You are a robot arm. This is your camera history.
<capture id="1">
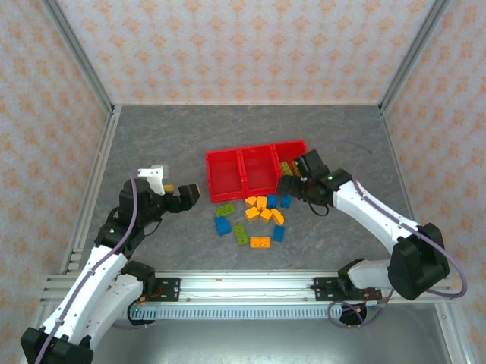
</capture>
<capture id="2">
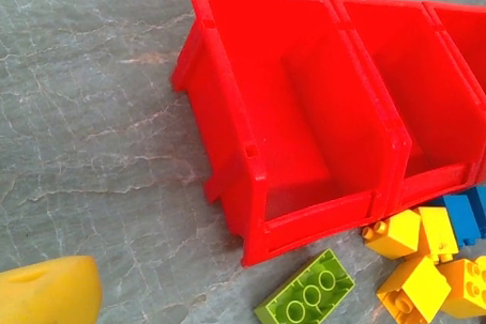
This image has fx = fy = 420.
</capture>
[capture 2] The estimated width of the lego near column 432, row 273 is 5 centimetres.
